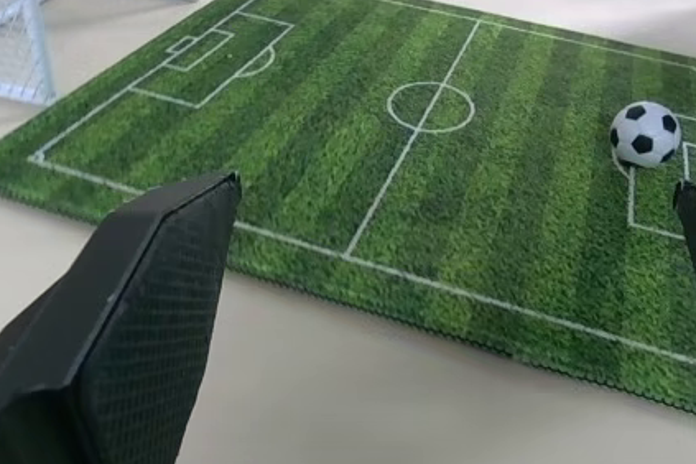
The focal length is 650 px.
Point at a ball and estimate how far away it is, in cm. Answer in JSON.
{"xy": [645, 134], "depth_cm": 21.7}
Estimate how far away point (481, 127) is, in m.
0.232
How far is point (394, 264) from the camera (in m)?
0.172
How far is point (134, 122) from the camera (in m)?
0.214
